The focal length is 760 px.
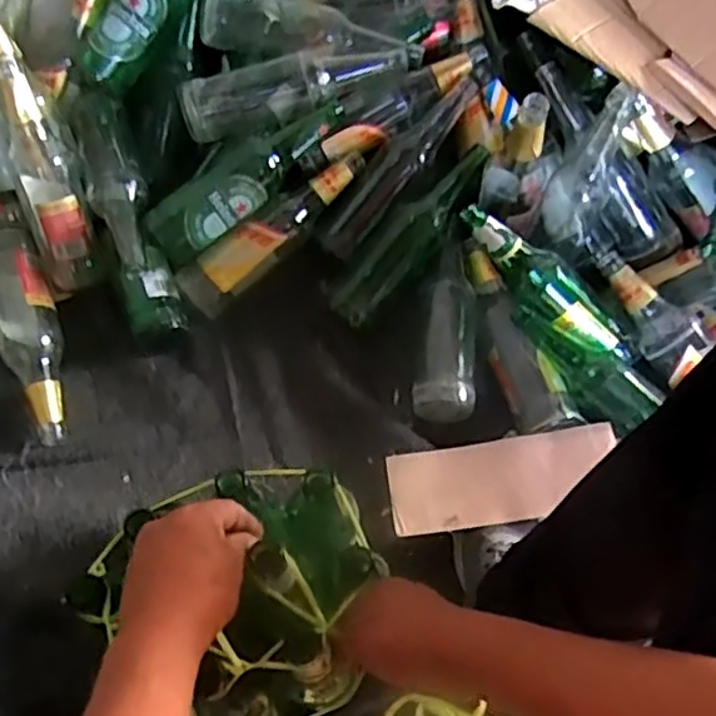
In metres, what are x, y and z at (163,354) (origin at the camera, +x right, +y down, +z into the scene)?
(-0.229, -0.004, 0.895)

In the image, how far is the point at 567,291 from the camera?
0.838m

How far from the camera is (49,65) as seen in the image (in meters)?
0.905

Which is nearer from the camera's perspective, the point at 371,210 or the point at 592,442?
the point at 592,442

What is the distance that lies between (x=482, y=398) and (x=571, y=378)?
100 millimetres

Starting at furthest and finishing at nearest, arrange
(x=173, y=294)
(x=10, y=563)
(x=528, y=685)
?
(x=173, y=294)
(x=10, y=563)
(x=528, y=685)

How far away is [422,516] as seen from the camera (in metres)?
0.774

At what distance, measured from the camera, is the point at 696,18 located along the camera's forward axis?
83.1cm

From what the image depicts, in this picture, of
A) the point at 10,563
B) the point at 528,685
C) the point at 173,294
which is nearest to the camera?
the point at 528,685

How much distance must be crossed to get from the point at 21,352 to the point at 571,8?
0.711 metres

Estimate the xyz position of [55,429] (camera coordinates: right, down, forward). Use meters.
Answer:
(-0.332, 0.079, 0.835)

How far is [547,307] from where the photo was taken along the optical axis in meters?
0.843

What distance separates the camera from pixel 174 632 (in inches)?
17.03

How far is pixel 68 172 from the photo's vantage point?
85.7cm

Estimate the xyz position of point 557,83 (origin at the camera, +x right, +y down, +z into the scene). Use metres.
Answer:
(0.224, -0.309, 0.854)

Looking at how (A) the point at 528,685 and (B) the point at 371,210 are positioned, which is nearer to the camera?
(A) the point at 528,685

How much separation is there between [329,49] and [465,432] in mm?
481

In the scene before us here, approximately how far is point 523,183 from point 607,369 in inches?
8.84

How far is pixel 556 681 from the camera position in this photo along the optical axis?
39.9 centimetres

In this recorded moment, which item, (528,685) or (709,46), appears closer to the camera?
(528,685)

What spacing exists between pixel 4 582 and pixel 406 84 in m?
0.701

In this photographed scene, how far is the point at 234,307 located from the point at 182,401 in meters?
0.126

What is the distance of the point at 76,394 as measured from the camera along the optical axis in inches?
34.71
